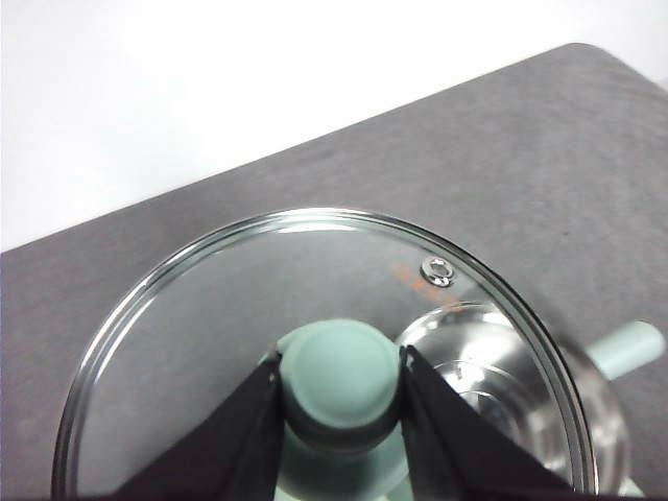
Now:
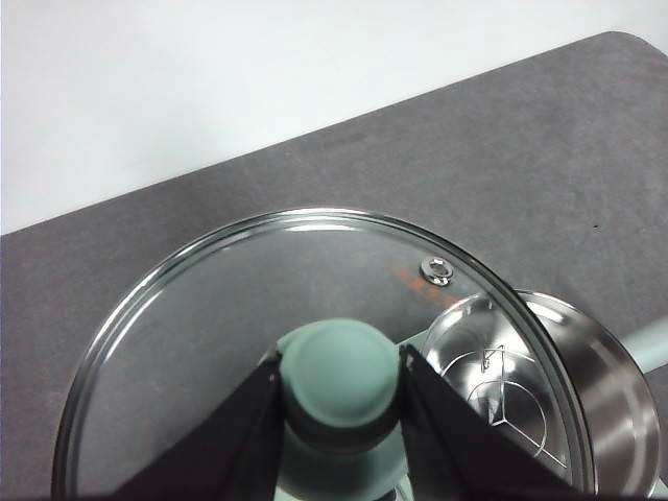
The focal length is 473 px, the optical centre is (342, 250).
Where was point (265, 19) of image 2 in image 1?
[228, 41]
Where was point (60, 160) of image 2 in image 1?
[23, 187]
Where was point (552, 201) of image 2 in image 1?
[521, 211]
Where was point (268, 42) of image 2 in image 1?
[233, 63]
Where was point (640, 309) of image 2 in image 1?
[611, 314]
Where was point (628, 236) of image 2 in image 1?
[597, 242]
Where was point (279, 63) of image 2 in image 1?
[244, 83]
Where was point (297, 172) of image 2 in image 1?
[269, 191]
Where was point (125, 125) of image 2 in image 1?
[90, 150]
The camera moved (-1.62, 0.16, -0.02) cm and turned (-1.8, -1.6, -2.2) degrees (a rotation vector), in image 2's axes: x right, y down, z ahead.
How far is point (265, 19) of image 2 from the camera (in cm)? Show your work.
In image 1: (228, 41)
Lens distortion: small
With the camera's turn undone = (228, 41) rotated by (1.8, 1.6, 2.2) degrees = (249, 20)
Shift in x = 249 - 265 = -16 px
Pixels from centre = 249 - 342 = -93 px
Depth = (focal length * move right - pixels from centre * move ahead) / shift = (473 * (-1.62) - (-93) * (-0.02)) / (-16) = (-766.26 - 1.86) / (-16) = -768.12 / (-16) = 48.0 cm
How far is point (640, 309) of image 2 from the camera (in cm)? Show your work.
In image 1: (611, 314)
Lens distortion: small
With the camera's turn undone = (611, 314) rotated by (1.8, 1.6, 2.2) degrees = (625, 310)
Shift in x = 625 - 640 = -15 px
Pixels from centre = 625 - 342 = 283 px
Depth = (focal length * move right - pixels from centre * move ahead) / shift = (473 * (-1.62) - 283 * (-0.02)) / (-15) = (-766.26 - (-5.66)) / (-15) = -760.6 / (-15) = 50.7 cm
